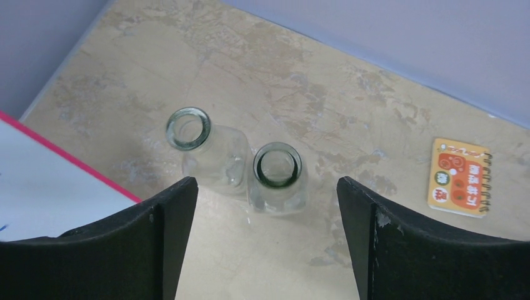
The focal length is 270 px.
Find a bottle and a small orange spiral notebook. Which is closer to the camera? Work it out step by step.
Bottle: at (210, 146), depth: about 18.0 cm
Small orange spiral notebook: at (459, 196), depth: about 39.6 cm
Compare the depths: 18.0 < 39.6
Answer: bottle
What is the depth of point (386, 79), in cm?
45.4
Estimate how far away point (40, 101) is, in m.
0.469
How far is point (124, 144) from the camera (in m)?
0.444
